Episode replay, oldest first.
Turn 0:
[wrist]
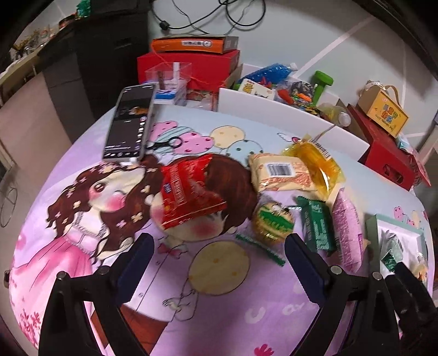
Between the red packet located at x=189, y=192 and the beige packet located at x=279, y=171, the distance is 0.114 meters.
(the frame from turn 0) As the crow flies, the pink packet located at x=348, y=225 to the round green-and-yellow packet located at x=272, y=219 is 0.091 meters.
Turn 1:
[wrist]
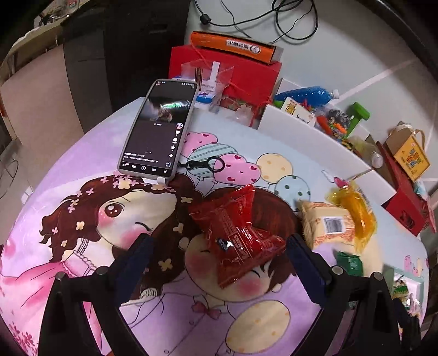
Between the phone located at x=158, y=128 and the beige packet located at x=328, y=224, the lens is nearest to the beige packet.
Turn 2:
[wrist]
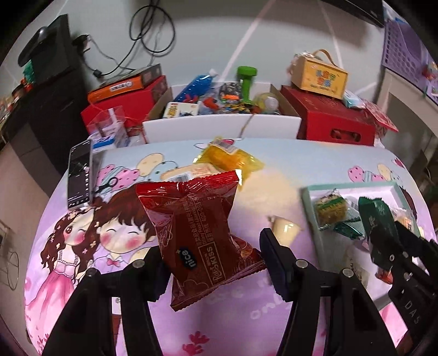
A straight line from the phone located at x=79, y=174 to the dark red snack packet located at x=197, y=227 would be 0.354 meters long.
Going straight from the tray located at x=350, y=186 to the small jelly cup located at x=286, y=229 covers 0.178 meters.
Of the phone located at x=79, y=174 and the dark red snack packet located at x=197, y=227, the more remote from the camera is the phone.
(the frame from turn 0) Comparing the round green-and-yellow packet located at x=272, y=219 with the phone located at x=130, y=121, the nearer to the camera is the round green-and-yellow packet.
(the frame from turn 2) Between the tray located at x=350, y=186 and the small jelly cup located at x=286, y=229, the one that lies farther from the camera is the tray.
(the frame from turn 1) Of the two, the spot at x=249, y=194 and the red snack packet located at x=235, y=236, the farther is the spot at x=249, y=194.
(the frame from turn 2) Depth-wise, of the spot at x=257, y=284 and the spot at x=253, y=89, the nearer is the spot at x=257, y=284.
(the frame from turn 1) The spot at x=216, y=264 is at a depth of 0.150 meters.
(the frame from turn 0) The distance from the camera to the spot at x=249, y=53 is 0.468 meters.
